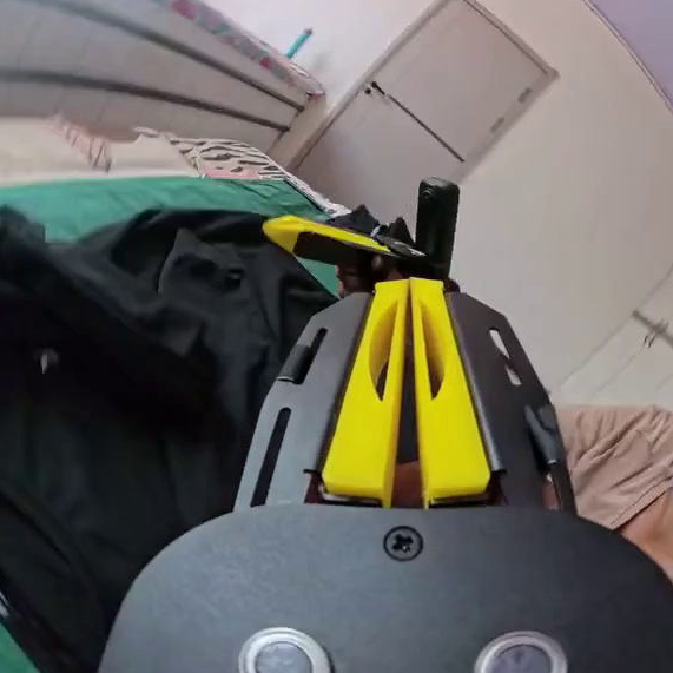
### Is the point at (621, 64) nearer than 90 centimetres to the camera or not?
No

